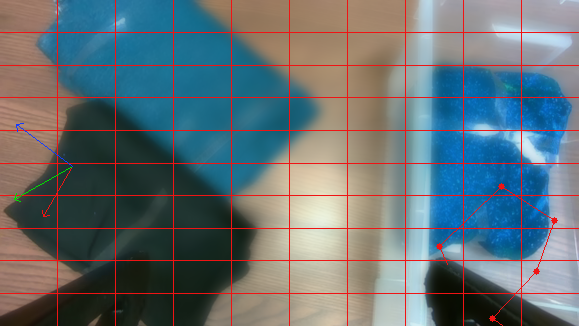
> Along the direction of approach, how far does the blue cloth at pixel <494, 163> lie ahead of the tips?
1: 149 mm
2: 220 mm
2: 220 mm
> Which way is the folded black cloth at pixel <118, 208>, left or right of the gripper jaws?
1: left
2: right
1: left
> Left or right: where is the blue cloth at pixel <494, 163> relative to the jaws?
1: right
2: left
1: right
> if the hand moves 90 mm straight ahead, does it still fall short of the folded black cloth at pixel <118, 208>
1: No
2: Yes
2: Yes
